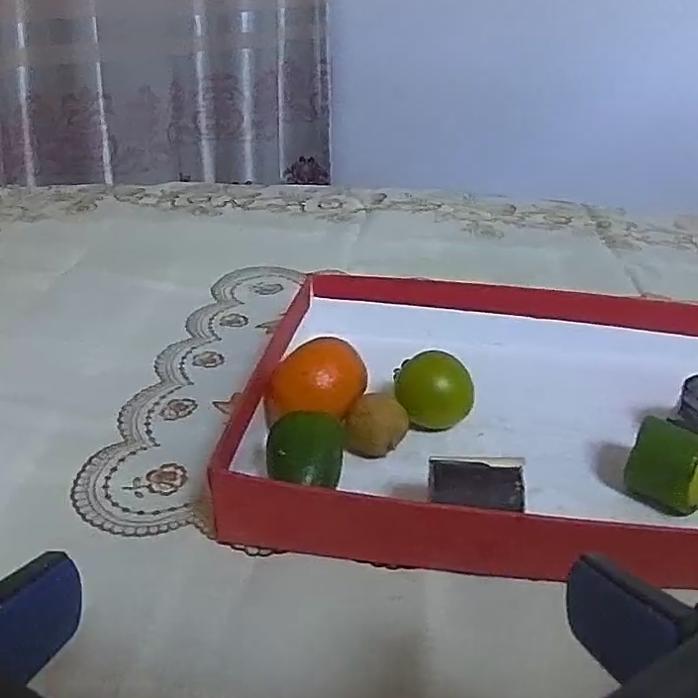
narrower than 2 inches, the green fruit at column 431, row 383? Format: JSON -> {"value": true}
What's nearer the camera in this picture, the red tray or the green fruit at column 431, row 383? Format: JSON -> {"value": "green fruit"}
